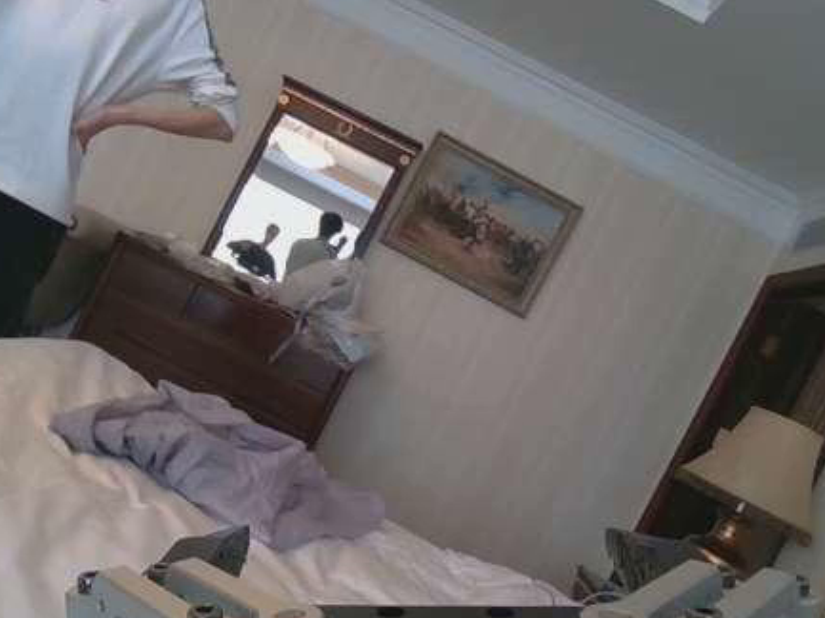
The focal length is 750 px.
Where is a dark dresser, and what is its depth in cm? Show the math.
Pixel: (201, 338)
Endpoints: (96, 284), (334, 403)
Size in pixels = sqrt((334 - 96)^2 + (403 - 284)^2) = 266 px
Physical size ≈ 113.2 cm
Distance from the camera = focal length * physical size / size in pixels = 750 * 113.2 / 266 = 319.2 cm
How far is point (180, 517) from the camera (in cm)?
101.9
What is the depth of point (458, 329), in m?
3.63
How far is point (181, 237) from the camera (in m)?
3.63
